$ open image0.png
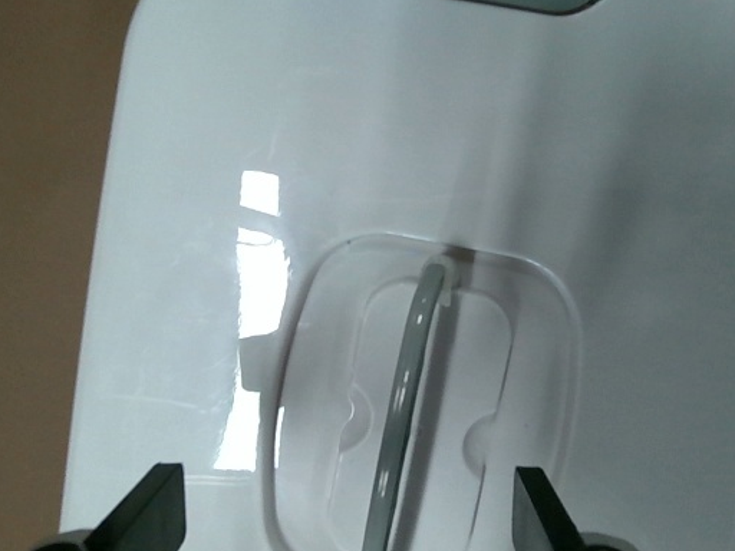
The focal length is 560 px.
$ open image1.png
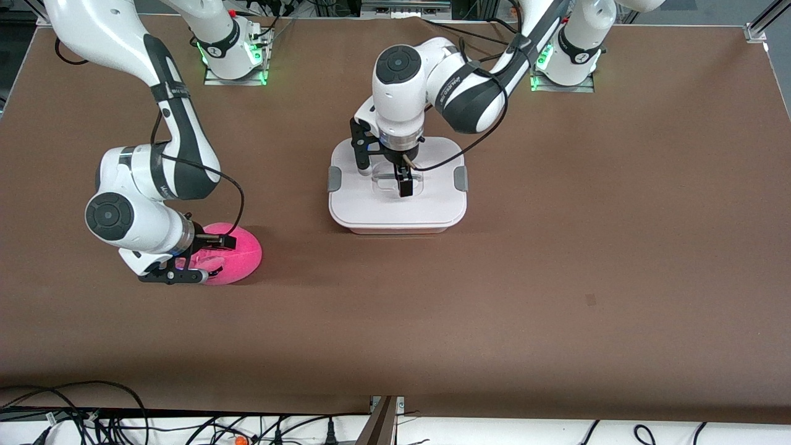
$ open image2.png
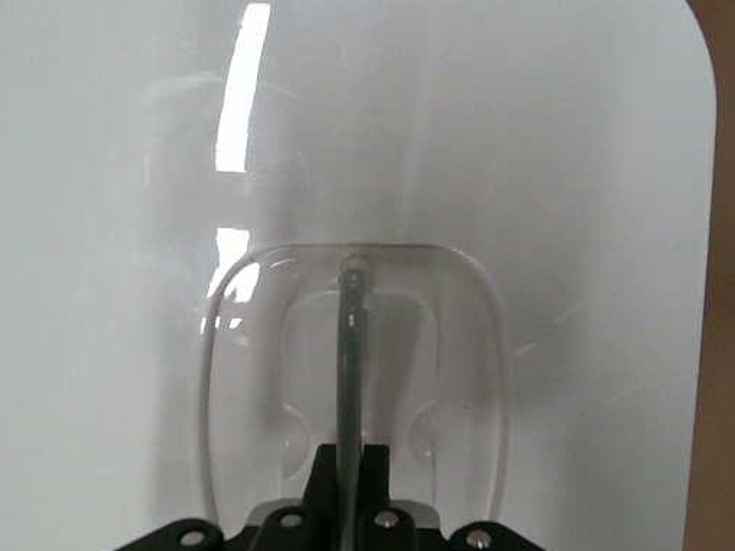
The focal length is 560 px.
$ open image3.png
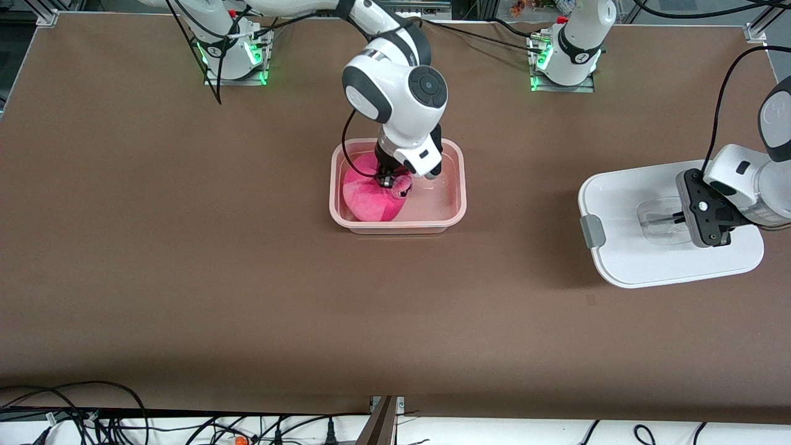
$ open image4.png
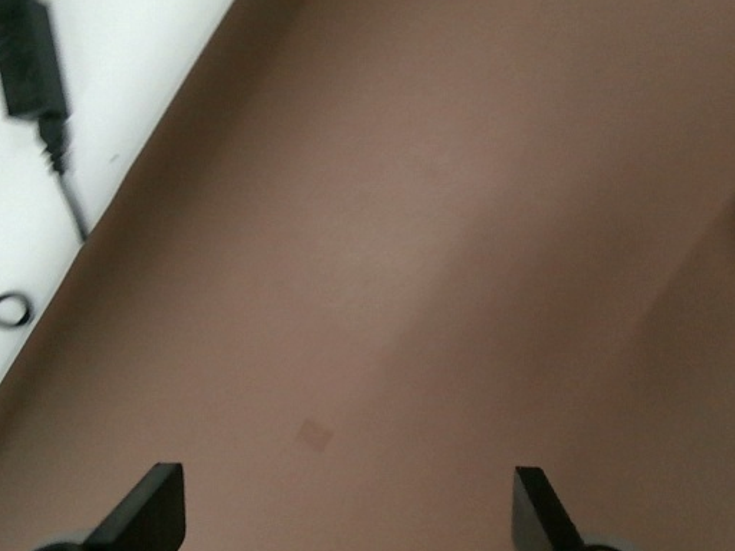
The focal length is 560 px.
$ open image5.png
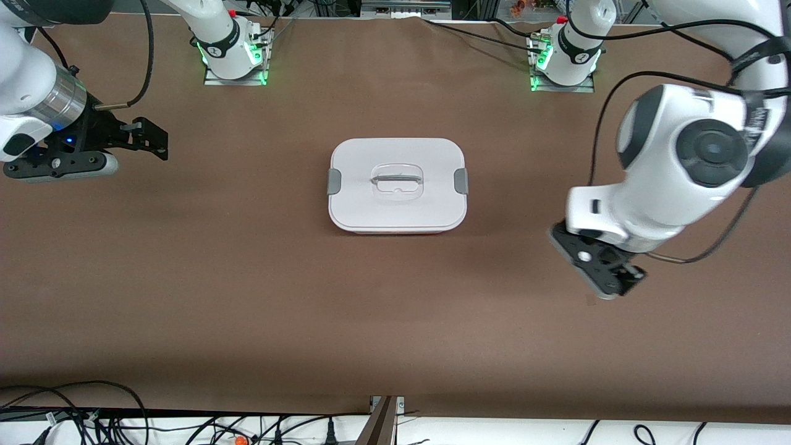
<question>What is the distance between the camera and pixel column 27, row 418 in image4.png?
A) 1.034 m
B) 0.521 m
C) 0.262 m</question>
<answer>B) 0.521 m</answer>
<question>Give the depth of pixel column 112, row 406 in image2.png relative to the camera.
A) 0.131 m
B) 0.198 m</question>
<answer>B) 0.198 m</answer>
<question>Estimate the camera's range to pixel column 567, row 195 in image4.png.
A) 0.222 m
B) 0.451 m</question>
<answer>B) 0.451 m</answer>
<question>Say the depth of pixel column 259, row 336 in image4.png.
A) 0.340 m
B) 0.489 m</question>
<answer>B) 0.489 m</answer>
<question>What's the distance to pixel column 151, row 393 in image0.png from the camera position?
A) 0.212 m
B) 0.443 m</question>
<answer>A) 0.212 m</answer>
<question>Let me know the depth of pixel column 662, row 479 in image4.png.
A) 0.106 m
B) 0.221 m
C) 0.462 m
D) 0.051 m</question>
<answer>C) 0.462 m</answer>
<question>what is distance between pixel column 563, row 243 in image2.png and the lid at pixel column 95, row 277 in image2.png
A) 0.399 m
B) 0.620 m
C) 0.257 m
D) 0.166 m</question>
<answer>D) 0.166 m</answer>
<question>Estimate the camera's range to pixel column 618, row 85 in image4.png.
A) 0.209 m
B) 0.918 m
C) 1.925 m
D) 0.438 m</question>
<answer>D) 0.438 m</answer>
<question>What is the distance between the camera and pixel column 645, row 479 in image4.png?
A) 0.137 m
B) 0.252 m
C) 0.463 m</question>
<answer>C) 0.463 m</answer>
